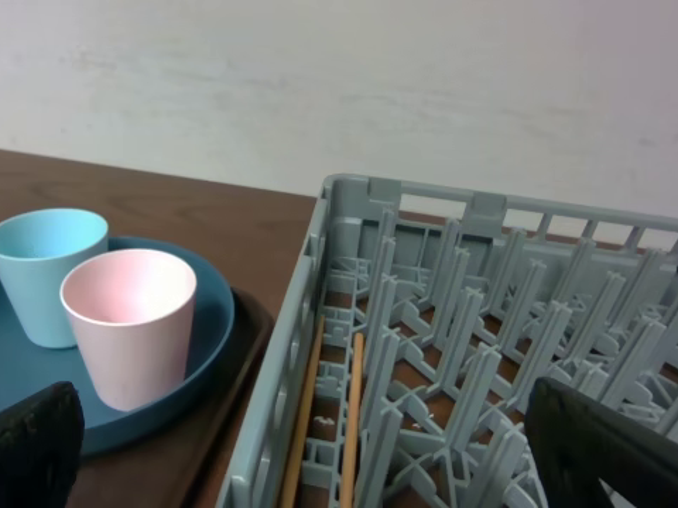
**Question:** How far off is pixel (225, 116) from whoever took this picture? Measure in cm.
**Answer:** 59.4

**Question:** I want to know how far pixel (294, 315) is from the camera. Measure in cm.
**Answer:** 23.6

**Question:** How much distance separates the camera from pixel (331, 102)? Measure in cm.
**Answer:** 57.3

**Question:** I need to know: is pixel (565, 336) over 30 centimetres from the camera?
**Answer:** yes

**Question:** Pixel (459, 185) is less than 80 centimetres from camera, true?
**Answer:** yes

